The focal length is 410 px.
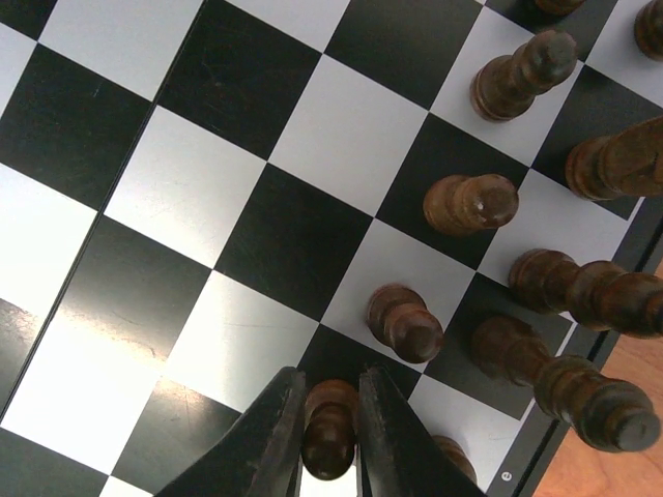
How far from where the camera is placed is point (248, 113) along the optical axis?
10.5 cm

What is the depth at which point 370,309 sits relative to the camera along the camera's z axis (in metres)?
0.106

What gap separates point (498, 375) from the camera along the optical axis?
0.334 ft

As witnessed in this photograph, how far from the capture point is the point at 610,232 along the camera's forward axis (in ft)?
0.366

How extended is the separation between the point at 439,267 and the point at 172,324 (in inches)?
2.87

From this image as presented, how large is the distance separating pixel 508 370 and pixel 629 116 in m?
0.077

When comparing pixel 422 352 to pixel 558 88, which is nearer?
pixel 422 352

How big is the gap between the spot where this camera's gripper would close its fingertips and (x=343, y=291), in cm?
2.6

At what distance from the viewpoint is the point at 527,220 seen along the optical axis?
110mm

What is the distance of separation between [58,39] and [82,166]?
0.105ft

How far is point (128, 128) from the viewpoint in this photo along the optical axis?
0.339ft

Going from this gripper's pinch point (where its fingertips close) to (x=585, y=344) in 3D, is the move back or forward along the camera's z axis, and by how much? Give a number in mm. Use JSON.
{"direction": "forward", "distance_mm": 18}

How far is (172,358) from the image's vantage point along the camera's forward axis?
107 mm

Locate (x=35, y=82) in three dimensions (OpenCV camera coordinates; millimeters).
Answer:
(-75, -42, 102)

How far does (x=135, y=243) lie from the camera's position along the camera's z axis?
10.5cm

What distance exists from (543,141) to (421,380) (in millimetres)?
73

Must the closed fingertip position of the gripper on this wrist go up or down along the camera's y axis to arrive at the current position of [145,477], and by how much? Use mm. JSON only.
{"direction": "down", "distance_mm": 29}

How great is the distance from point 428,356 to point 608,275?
0.040 meters

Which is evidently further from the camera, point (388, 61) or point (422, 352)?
point (388, 61)

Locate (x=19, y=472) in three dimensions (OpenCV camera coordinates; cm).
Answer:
(-8.4, 6.0, 10.8)

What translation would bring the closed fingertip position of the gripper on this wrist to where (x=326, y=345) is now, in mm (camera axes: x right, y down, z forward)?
(-2, -8, 14)

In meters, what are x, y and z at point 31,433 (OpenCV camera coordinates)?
(-0.080, 0.049, 0.107)

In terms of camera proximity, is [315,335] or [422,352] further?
[315,335]

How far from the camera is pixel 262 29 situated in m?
0.104

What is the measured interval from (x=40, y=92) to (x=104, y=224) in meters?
0.037
